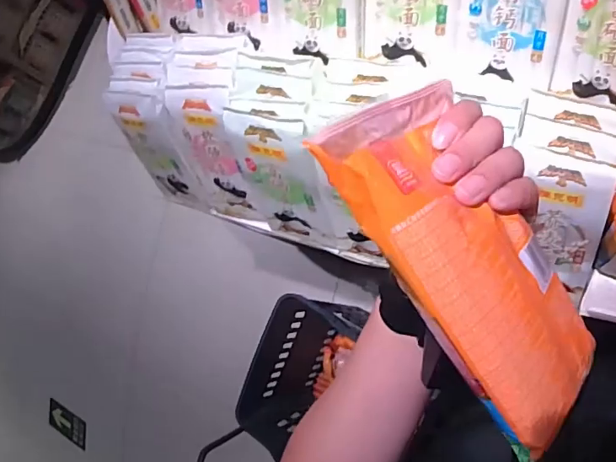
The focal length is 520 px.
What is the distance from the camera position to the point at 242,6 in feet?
2.380

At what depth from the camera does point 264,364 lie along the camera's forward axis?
131.6 cm

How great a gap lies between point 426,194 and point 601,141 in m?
0.392

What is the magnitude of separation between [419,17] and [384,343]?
17.08 inches

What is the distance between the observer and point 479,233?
0.913 ft

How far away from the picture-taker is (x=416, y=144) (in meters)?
0.305

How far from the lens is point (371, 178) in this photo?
0.851 feet

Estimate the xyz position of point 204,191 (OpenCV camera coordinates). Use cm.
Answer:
(-19.5, -6.9, 94.4)

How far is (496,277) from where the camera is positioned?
0.272 meters

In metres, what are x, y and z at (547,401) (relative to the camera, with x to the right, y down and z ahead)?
(0.136, 0.104, 0.273)

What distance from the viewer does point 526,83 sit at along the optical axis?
1.924ft

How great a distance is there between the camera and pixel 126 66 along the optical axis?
0.842 meters

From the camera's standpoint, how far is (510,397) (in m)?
0.265

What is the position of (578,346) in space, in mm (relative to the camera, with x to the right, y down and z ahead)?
(174, 79, 304)
